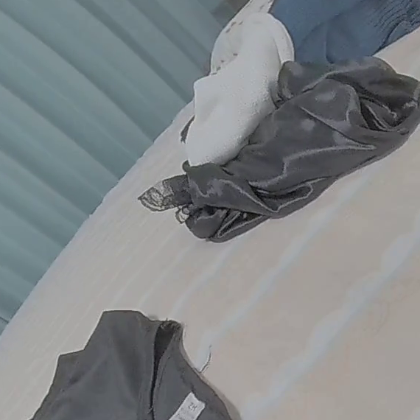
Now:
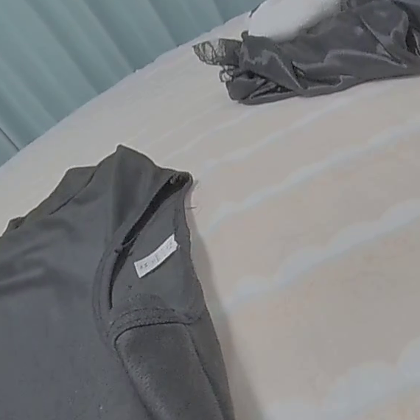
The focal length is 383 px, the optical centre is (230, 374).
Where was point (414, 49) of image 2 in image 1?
[374, 123]
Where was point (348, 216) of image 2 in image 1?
[411, 390]
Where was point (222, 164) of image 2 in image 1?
[223, 330]
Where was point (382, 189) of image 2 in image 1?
out of view
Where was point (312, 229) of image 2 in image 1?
out of view
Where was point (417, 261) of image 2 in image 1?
out of view
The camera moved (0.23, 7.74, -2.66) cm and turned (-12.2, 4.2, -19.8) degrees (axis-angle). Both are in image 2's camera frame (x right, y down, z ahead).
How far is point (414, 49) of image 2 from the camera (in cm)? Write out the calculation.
Same point in image 1: (374, 123)
Lens distortion: too large to triangulate
Estimated depth ≈ 23.3 cm
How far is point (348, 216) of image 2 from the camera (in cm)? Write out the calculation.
Same point in image 1: (411, 390)
Lens distortion: too large to triangulate
Estimated depth ≈ 18.1 cm
